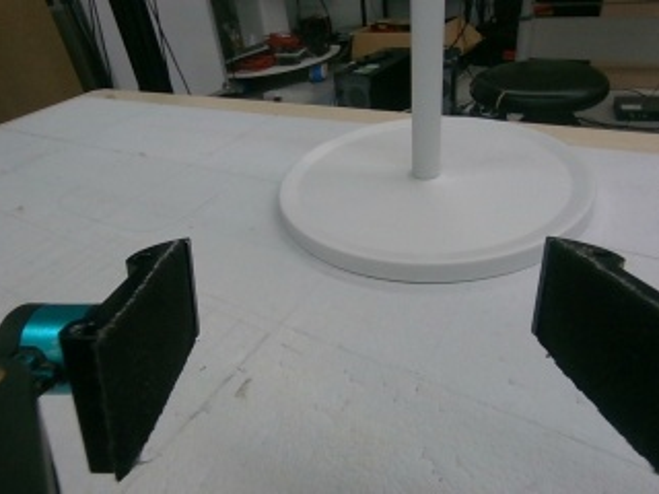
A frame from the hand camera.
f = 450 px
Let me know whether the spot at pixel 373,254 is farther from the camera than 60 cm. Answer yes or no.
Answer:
No
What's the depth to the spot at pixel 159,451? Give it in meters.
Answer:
0.174 m.
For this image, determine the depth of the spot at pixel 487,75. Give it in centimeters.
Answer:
Estimated at 115.7 cm.
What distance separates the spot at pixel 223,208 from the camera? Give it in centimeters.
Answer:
Around 32.9 cm.
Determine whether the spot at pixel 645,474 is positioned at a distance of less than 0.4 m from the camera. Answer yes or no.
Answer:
Yes
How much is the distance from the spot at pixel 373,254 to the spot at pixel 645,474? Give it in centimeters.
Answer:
Close to 14.3 cm.
